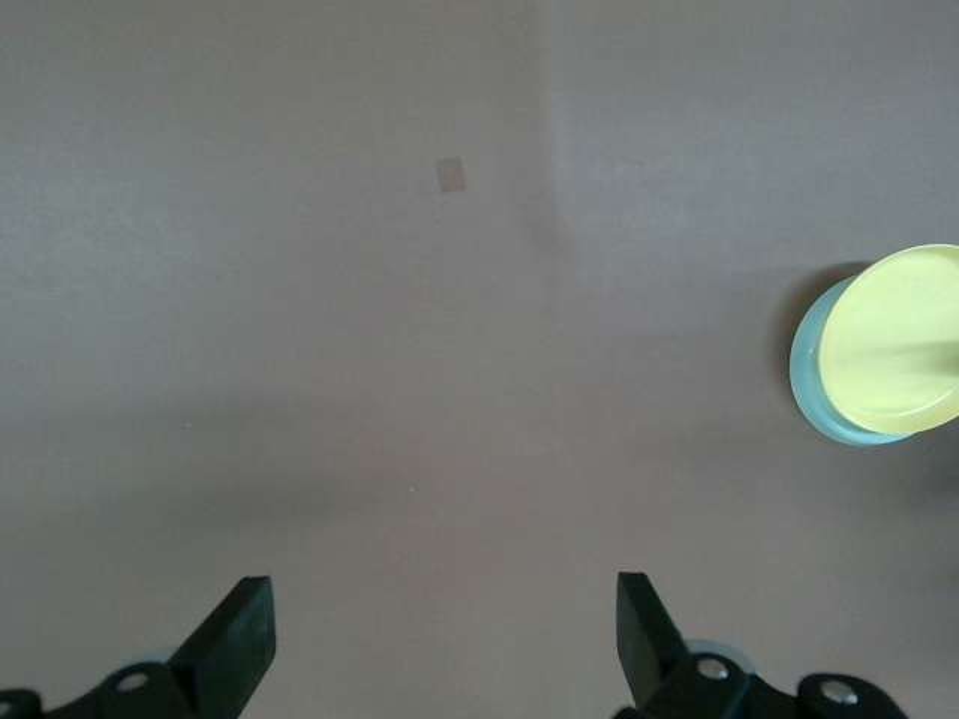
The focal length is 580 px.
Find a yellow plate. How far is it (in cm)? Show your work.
Pixel: (890, 333)
Opposite edges: (888, 258), (888, 432)
Size in pixels = 432 - 258 = 174 px
Physical size ≈ 17.6 cm
Depth = focal length · physical size / size in pixels = 580 · 17.6 / 174 = 58.7 cm
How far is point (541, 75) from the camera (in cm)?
53.3
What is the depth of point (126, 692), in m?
0.100
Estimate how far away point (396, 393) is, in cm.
56.4
